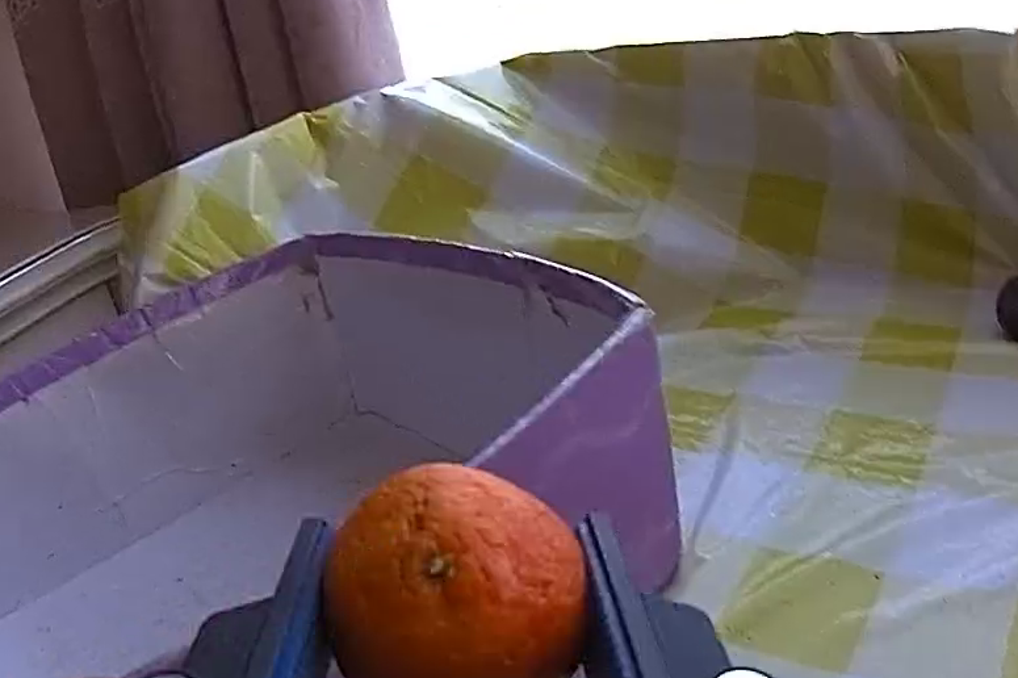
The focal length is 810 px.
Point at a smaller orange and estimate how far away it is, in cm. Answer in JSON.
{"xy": [457, 597], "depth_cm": 9.4}
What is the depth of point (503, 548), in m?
0.099
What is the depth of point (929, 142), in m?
0.466
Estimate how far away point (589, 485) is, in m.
0.255
